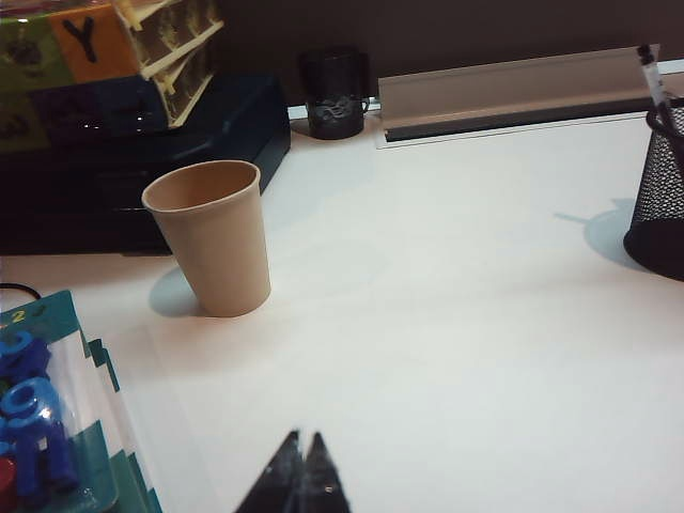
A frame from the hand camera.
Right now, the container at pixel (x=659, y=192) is 32.0cm from the gripper tips.
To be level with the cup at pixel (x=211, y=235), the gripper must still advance 20.7cm.
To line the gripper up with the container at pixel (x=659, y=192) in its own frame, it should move 21.0cm right and 3.9cm down.
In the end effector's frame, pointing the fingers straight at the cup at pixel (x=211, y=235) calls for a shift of 8.1cm left and 5.6cm down.
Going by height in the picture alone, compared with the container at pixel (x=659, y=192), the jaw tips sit lower.
